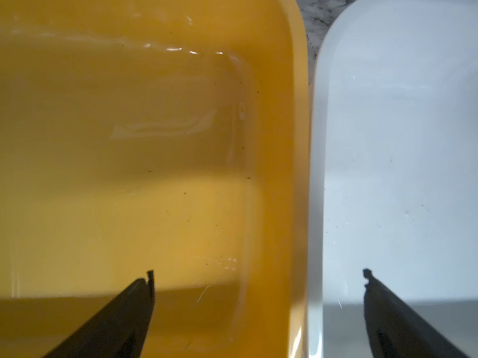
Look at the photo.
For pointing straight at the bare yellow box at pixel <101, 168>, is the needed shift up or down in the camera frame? Up, as the camera sees it.
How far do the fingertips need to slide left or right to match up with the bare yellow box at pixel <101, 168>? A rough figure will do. Looks like 11 cm to the left.
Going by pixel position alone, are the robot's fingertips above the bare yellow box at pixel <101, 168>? No.
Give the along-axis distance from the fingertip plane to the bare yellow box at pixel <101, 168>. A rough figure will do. Roughly 8 cm.
